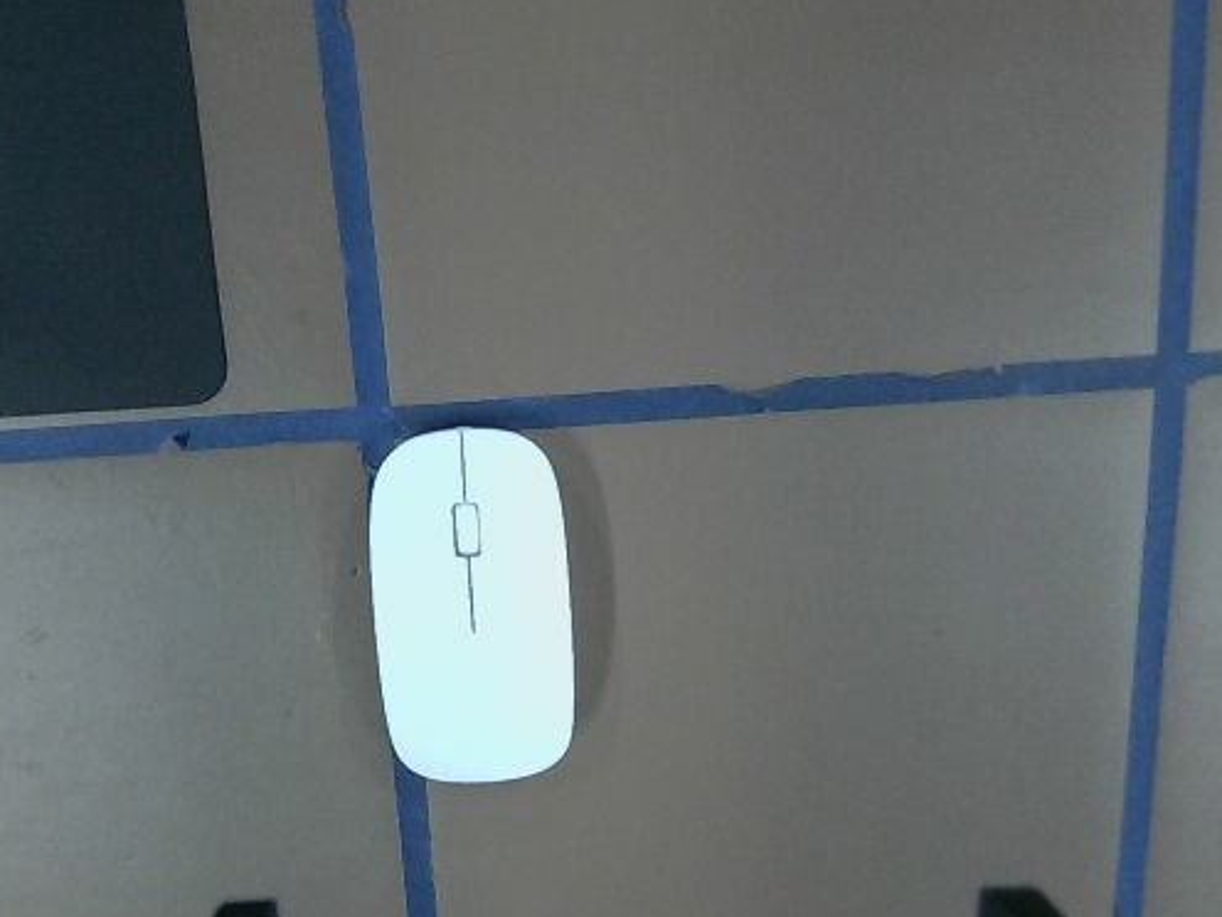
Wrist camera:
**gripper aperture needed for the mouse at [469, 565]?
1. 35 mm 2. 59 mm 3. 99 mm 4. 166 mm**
2. 59 mm

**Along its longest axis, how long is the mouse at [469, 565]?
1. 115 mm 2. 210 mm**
1. 115 mm

